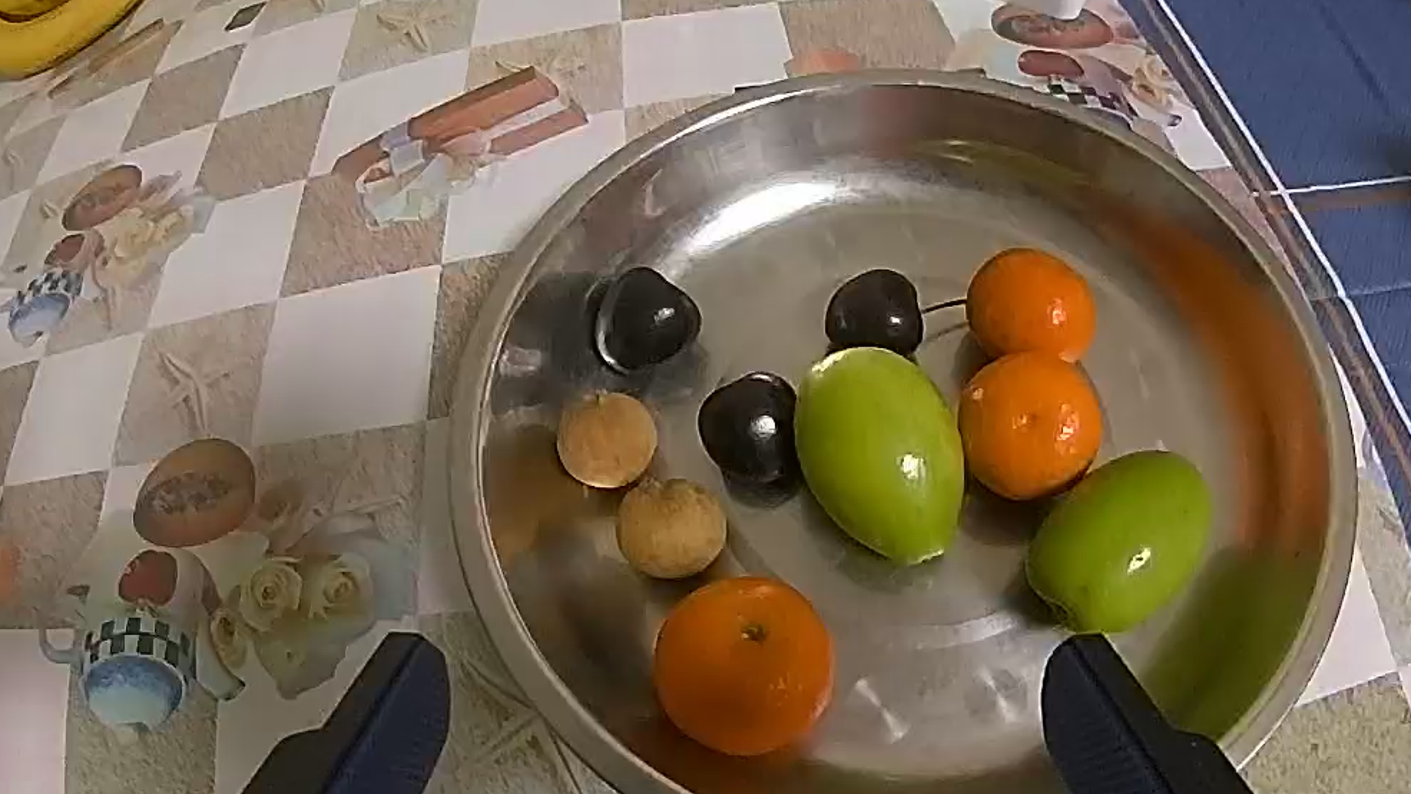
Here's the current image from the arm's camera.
<question>Scanning the photo from top to bottom, which of the orange near (739, 644) or the green fruit near (874, 430) would you reach first?</question>
<answer>the green fruit</answer>
<question>Reading the picture as a north-up map, is the green fruit near (874, 430) further north than the orange near (739, 644)?</question>
<answer>yes</answer>
